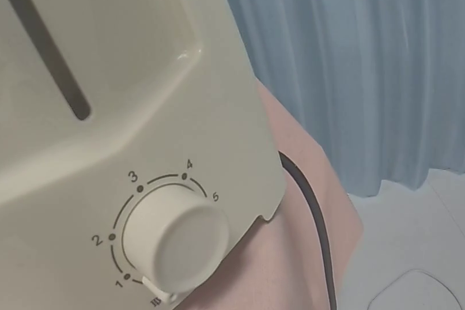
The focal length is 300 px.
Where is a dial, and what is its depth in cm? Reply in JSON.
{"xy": [175, 233], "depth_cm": 7.5}
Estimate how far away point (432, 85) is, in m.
0.734
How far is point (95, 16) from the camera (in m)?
0.069
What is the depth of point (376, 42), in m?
0.705
